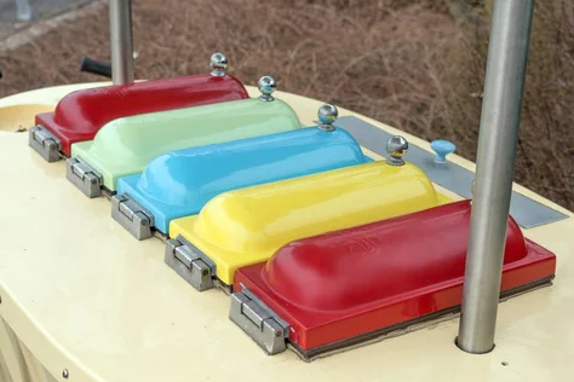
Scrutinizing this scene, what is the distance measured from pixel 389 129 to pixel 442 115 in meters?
1.68

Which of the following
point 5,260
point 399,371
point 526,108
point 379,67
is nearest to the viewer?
point 399,371

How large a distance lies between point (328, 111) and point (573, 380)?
0.73m

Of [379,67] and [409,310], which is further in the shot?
[379,67]

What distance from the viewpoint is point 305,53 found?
15.6 feet

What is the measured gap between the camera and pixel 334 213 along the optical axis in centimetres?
144

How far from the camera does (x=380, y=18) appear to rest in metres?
5.55

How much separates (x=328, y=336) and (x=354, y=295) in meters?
0.07

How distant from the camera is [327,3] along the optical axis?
568cm

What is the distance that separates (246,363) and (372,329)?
179 mm

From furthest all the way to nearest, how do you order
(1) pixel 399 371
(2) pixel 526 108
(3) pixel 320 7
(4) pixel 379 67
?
(3) pixel 320 7, (4) pixel 379 67, (2) pixel 526 108, (1) pixel 399 371

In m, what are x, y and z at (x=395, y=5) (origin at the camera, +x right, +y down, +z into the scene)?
(0.70, -1.20, 5.84)

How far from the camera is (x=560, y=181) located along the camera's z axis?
2984 millimetres

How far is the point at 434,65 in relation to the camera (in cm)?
430

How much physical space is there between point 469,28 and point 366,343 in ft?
10.0

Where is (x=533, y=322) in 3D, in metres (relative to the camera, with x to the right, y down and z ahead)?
(0.36, 0.19, 1.31)

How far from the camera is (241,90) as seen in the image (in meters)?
2.06

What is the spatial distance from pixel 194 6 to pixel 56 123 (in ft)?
12.8

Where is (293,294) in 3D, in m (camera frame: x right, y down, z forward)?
(0.01, 0.14, 1.22)

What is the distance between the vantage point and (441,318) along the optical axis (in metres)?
1.31

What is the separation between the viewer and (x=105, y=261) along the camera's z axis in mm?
1457

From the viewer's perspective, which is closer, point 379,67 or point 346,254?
point 346,254

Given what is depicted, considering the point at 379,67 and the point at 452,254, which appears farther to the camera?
the point at 379,67
